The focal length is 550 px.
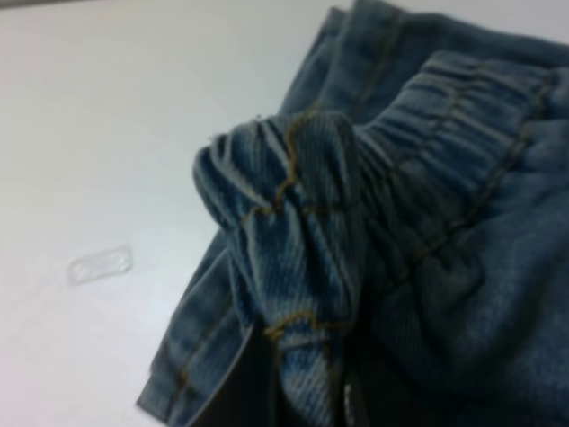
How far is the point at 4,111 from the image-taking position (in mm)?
289

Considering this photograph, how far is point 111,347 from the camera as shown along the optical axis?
0.768ft

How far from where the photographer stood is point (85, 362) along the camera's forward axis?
237 millimetres

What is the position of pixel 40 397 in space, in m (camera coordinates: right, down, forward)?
(-0.105, 0.080, 0.238)

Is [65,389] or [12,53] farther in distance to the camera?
[12,53]

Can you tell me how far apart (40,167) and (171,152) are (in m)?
0.071

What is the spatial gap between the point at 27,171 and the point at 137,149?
0.202 feet

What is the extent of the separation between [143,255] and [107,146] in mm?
59

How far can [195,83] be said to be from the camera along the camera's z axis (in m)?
0.259

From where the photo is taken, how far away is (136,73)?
0.272 meters

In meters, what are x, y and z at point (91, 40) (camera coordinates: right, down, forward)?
(-0.101, -0.090, 0.289)

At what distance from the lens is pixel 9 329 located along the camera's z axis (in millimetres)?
251

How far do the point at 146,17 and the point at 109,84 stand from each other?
0.042 metres

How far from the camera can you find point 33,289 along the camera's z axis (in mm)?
252

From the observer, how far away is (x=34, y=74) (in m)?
0.291
